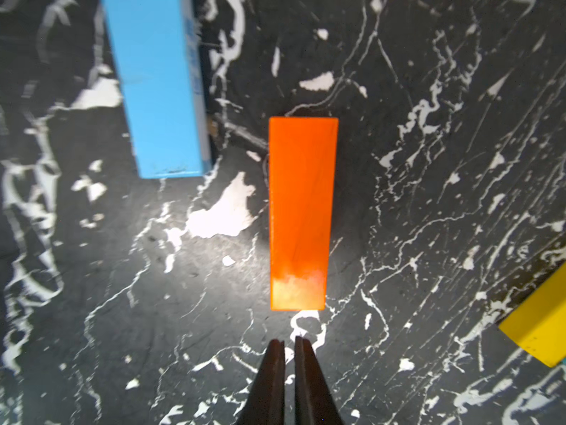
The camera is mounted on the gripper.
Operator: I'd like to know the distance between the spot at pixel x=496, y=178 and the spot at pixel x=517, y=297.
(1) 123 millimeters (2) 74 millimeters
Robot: (2)
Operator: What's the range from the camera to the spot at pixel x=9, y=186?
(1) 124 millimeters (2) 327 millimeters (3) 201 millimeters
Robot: (1)
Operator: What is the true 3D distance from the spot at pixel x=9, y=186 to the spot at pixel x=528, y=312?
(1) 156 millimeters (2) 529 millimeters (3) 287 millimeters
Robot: (3)
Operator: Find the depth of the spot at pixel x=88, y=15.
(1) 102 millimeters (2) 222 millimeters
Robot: (1)
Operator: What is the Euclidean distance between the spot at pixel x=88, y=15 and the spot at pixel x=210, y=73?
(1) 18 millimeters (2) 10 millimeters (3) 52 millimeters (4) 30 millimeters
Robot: (3)
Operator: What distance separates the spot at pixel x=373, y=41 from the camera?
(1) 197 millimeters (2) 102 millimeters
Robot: (2)
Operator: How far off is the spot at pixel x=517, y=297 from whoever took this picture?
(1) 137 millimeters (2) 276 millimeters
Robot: (1)
